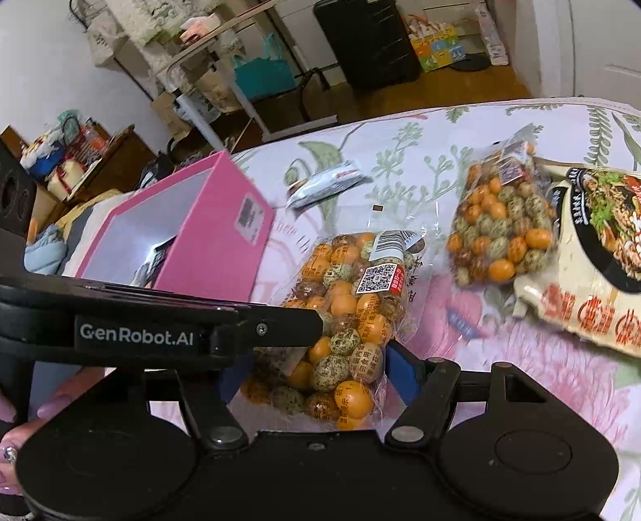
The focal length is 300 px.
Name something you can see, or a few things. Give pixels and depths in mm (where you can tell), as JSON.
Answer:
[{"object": "small silver snack packet", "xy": [326, 184], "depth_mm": 341}, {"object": "noodle packet", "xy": [600, 254]}, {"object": "pink box", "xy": [204, 238], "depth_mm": 275}, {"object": "black suitcase", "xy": [365, 35], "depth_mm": 1114}]

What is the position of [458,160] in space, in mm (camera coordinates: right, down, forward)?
(152, -112, 304)

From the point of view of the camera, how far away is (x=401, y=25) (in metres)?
1.067

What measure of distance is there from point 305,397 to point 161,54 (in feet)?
5.120

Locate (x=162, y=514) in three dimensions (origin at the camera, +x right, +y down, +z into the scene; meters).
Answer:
(-0.025, 0.040, 0.031)

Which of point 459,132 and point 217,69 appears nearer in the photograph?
point 459,132

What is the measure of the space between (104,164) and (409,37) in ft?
5.018

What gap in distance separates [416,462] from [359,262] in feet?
0.423

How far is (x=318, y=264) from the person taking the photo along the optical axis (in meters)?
0.186

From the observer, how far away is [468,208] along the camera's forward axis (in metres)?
0.231

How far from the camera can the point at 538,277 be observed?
172 millimetres

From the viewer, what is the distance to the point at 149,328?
0.071 meters

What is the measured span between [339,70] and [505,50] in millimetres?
904

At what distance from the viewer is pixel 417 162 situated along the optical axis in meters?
0.329

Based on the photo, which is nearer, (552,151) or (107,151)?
(552,151)

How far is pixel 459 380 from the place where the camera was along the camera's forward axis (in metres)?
0.078

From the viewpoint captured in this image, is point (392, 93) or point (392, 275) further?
point (392, 93)

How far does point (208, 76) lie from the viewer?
1.270 meters
